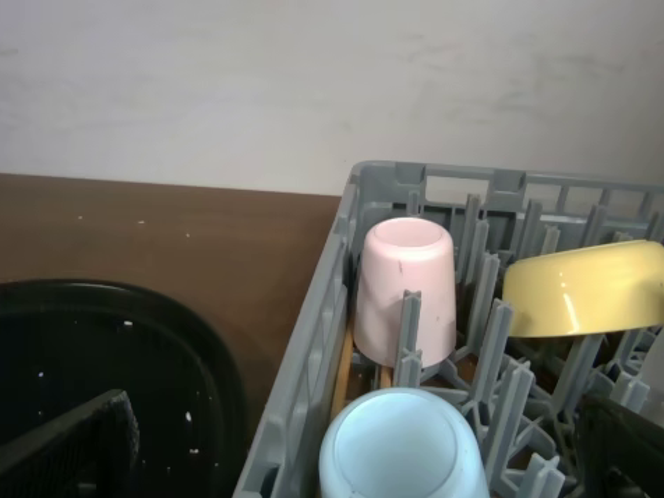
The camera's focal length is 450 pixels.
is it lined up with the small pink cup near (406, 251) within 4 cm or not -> Nope.
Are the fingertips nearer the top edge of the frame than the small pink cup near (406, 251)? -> Nope.
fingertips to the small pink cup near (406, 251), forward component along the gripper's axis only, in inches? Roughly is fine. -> About 7 in along the axis.
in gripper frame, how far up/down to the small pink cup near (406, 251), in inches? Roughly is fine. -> Shift 2 in down.
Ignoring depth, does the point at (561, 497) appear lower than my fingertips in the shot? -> Yep.
